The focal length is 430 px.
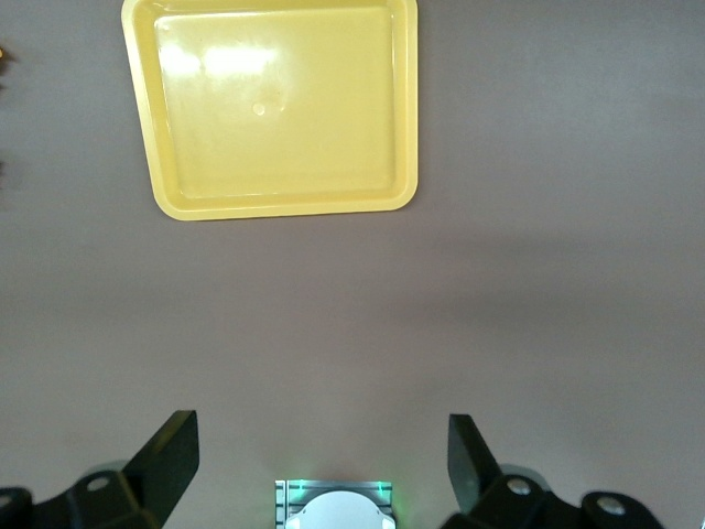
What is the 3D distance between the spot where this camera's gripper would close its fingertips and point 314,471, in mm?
617

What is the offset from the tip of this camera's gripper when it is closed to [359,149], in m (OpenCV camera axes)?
(0.016, -0.212, 0.392)

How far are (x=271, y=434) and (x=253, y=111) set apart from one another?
48.9 cm

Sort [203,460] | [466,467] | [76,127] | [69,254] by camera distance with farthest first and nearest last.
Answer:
[203,460], [69,254], [76,127], [466,467]

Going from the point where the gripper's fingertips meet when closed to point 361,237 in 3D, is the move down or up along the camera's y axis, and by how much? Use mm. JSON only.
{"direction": "up", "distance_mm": 99}

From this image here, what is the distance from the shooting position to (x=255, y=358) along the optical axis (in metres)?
0.642

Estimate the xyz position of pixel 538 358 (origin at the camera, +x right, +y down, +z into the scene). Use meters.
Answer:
(0.283, 0.143, 0.658)

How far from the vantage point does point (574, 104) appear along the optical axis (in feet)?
1.793

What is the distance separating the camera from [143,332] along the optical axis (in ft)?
2.041

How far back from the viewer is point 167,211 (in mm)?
542

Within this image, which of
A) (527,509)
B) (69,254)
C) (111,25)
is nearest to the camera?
(527,509)

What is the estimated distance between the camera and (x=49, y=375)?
25.14 inches

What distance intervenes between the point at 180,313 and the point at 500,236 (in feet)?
1.545

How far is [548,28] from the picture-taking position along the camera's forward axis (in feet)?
1.701

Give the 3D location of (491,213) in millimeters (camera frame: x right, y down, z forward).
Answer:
(188, -73, 586)

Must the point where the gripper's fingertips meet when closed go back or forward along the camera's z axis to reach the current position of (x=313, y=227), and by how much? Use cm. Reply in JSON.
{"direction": "forward", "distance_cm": 42.0}

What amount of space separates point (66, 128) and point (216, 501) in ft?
2.036

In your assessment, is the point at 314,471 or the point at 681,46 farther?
the point at 314,471

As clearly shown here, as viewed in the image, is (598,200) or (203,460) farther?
(203,460)

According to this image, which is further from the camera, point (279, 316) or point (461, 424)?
point (279, 316)

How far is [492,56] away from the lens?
52.6 cm

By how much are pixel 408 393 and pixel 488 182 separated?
342 millimetres

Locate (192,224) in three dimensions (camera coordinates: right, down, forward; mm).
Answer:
(-221, -57, 576)

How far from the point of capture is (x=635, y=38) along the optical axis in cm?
52.5

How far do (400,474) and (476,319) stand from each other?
0.304 m

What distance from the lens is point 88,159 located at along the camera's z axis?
546 mm

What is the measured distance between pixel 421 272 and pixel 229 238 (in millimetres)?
272
